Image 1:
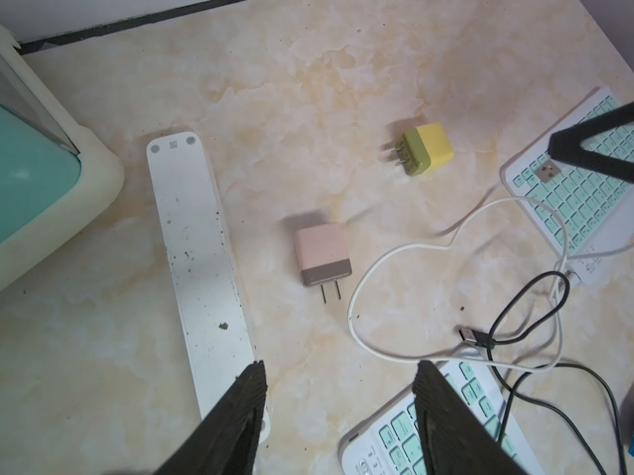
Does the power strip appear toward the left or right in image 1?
Left.
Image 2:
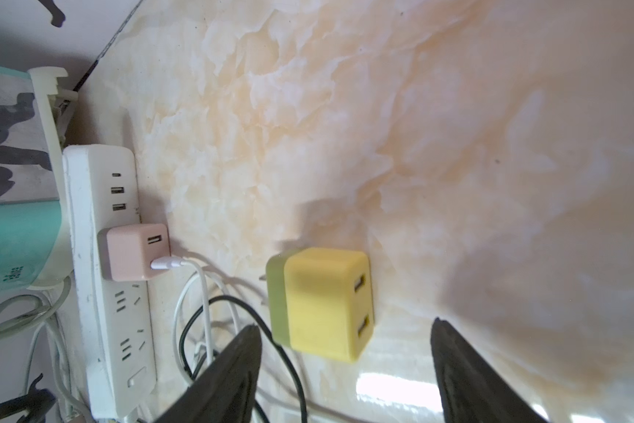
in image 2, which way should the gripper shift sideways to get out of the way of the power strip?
Right.
